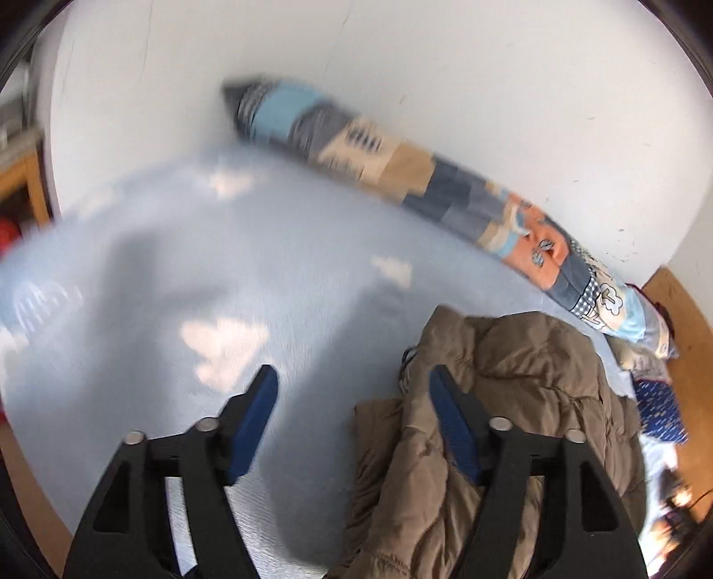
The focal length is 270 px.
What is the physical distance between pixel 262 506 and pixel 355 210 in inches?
20.43

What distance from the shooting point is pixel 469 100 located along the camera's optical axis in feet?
2.456

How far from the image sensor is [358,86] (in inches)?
33.27

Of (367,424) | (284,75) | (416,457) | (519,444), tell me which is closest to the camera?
(519,444)

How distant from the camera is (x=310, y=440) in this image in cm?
21.7

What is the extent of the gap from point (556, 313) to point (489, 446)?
71.4 cm

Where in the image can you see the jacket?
(526, 401)

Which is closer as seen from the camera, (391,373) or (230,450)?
(230,450)

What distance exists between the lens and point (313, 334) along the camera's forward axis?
30.1cm

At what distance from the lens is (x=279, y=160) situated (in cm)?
61.4

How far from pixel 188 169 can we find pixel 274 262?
0.341 meters

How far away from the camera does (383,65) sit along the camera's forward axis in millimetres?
764

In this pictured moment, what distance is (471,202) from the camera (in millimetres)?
581

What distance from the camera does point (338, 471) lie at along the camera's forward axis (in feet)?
0.669

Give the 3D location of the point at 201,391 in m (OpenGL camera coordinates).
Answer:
(-0.138, -0.086, -0.212)

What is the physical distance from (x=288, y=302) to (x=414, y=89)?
3.169 feet

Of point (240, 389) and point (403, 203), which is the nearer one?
point (240, 389)

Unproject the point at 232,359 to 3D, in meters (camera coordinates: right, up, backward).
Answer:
(-0.118, -0.061, -0.246)

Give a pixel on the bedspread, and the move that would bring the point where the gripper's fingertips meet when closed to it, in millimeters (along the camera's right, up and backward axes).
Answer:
[223, 267], offset (-164, 72, -190)
